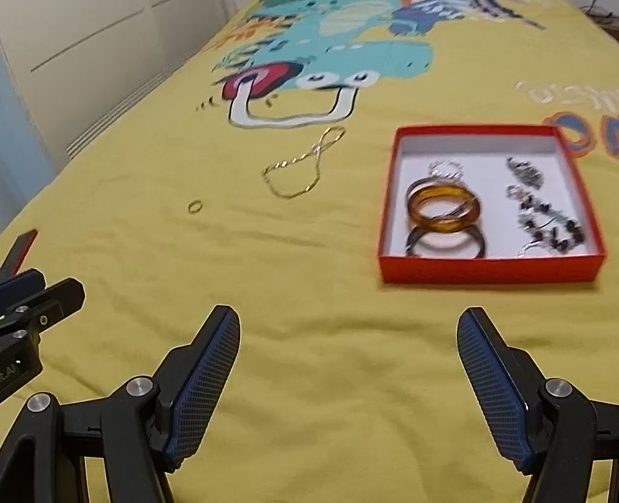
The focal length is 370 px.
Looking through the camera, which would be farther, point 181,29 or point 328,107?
point 181,29

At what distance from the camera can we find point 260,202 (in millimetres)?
448

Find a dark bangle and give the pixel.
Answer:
(446, 243)

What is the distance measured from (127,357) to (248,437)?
16.4 centimetres

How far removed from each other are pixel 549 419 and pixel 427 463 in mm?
181

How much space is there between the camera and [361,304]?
1.050 ft

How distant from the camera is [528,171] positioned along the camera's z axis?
1.206 feet

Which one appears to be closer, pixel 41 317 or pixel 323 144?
pixel 41 317

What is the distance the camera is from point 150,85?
138.7 centimetres

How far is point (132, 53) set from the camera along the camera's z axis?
1237 millimetres

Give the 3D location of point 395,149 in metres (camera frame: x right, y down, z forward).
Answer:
(0.100, -0.119, 0.415)

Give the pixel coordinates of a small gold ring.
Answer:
(196, 206)

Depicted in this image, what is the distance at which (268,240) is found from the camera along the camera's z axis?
405mm

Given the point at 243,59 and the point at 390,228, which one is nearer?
the point at 390,228

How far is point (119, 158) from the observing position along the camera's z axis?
2.198 feet

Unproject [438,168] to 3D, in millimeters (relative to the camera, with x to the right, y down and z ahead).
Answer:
(151, -96, 411)

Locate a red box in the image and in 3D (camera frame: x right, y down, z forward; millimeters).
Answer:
(485, 273), at (145, 20, 286)

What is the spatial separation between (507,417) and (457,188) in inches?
13.11

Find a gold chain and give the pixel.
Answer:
(300, 170)

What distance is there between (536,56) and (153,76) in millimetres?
1446

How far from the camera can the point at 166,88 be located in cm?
93.6
